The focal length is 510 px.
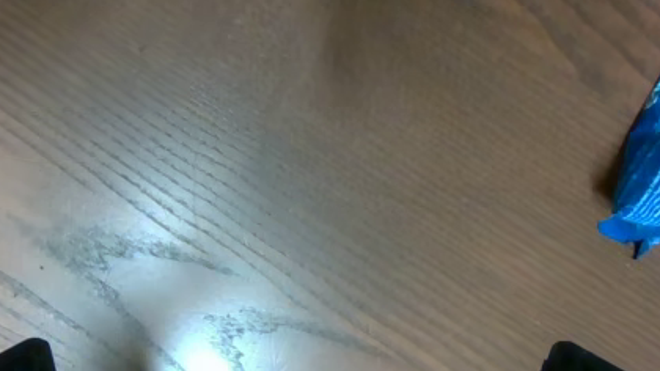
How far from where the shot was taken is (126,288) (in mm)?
274

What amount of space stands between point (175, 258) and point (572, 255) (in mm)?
221

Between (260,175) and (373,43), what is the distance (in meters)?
0.089

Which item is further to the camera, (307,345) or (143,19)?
(307,345)

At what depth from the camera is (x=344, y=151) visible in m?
0.270

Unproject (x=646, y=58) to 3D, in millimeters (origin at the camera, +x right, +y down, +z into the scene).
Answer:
(164, -66, 277)

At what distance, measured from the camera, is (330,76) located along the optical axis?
0.860 feet

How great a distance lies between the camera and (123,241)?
0.268m

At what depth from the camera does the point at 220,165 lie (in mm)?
265

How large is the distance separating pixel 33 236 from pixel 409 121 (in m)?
0.210

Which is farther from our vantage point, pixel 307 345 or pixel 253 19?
pixel 307 345

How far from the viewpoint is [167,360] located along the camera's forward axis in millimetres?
285

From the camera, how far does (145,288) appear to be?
27.5 centimetres

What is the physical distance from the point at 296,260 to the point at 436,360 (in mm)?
103

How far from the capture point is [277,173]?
0.269m

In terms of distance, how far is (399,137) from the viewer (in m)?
0.272

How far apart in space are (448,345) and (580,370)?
223 millimetres

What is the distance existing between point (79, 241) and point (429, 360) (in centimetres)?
20.9

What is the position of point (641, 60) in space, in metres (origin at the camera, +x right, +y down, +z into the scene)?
(0.162, -0.065, 0.277)

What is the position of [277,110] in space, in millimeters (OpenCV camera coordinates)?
(-28, -38, 263)
